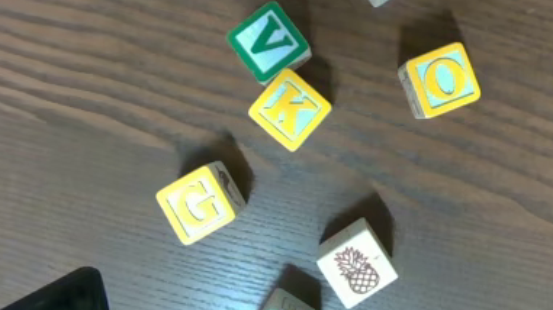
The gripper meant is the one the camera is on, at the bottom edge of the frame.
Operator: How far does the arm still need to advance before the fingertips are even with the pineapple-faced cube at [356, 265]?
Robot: roughly 0.105 metres
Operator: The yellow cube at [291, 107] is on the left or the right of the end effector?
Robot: left
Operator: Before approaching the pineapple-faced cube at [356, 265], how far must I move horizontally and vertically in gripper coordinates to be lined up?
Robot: right 0.014 metres, down 0.088 metres
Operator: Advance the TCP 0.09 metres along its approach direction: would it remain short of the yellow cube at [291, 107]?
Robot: yes
